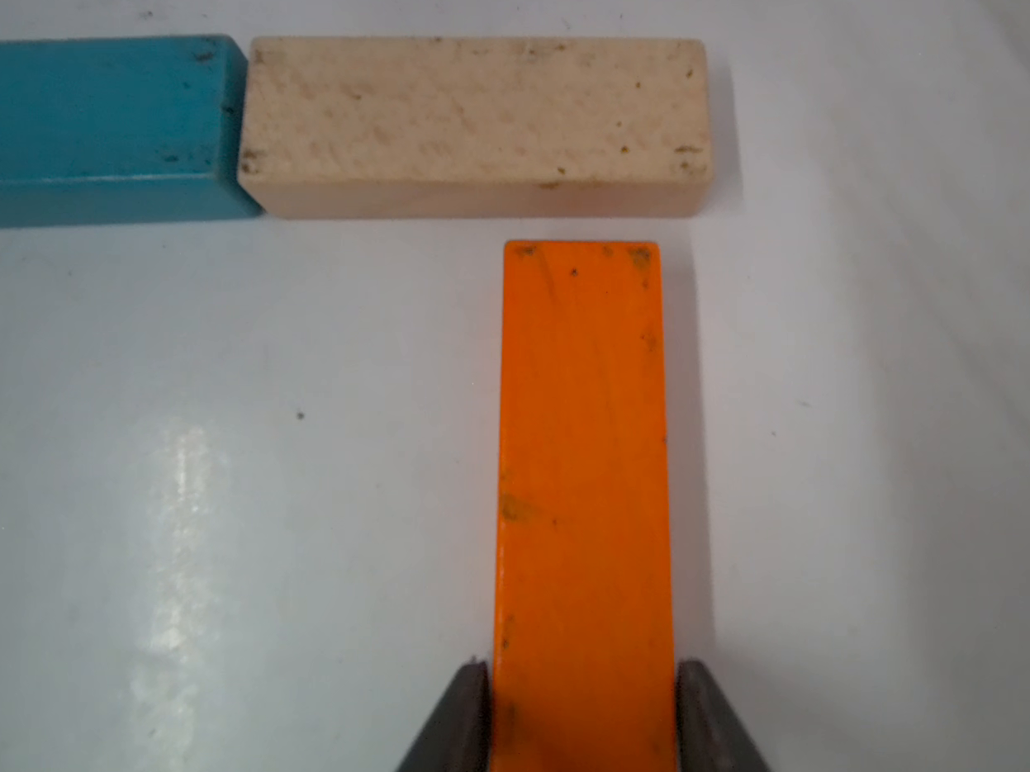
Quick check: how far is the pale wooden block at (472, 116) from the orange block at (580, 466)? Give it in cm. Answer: 6.5 cm
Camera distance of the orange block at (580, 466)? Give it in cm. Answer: 9.3 cm
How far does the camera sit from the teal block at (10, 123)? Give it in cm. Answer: 10.1 cm
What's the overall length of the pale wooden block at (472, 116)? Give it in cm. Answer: 8.8 cm
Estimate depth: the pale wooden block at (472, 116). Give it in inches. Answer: 4.1 in
